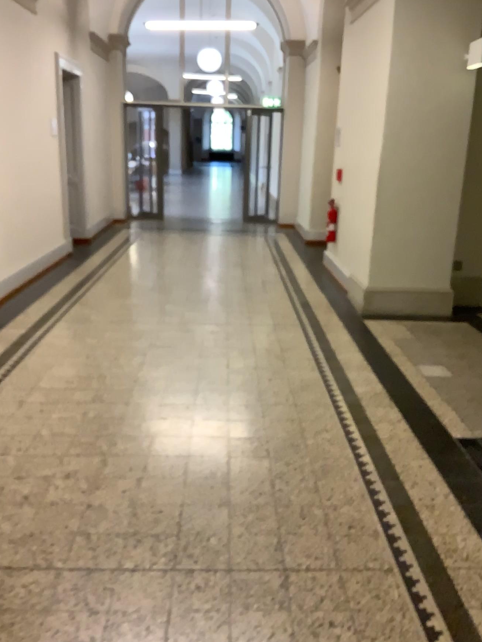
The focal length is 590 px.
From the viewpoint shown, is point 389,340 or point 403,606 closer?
point 403,606

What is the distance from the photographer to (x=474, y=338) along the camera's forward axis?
16.3ft

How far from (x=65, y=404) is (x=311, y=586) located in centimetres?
192

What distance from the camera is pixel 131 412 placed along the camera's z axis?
135 inches

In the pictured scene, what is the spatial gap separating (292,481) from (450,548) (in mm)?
743

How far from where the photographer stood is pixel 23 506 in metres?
2.54

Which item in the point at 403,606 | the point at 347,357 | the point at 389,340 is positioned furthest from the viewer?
the point at 389,340

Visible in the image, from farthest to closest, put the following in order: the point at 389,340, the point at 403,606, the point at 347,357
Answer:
the point at 389,340 → the point at 347,357 → the point at 403,606

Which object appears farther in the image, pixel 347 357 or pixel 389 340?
pixel 389 340

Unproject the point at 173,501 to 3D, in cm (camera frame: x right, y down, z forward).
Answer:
(-29, 78, 261)

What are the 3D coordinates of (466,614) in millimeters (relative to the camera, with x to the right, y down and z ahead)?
(760, 990, 2027)

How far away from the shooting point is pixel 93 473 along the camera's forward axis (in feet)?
9.17

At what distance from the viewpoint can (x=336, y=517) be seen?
2.53 metres

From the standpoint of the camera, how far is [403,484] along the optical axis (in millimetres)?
2763

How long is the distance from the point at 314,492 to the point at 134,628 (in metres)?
1.04

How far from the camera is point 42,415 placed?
3350 millimetres

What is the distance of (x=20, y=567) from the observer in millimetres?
2189

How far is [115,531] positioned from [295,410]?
143 cm

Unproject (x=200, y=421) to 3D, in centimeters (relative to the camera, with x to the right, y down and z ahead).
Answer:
(-22, 56, 335)

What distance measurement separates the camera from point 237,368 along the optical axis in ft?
13.5

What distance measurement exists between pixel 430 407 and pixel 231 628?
80.4 inches

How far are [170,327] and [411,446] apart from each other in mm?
2417
